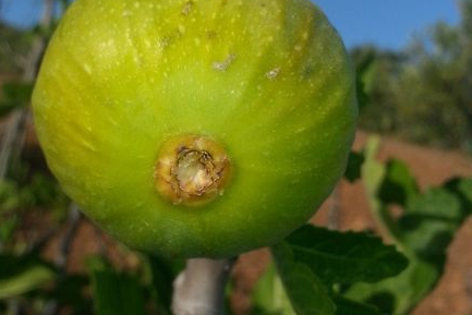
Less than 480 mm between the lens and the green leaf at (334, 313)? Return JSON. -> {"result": true}
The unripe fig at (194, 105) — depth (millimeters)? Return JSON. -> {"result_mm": 193}
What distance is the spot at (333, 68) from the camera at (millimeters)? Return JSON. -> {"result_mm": 199}
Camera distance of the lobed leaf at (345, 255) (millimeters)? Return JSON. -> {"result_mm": 241}
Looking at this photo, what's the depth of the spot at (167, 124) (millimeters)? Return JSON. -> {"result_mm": 194}
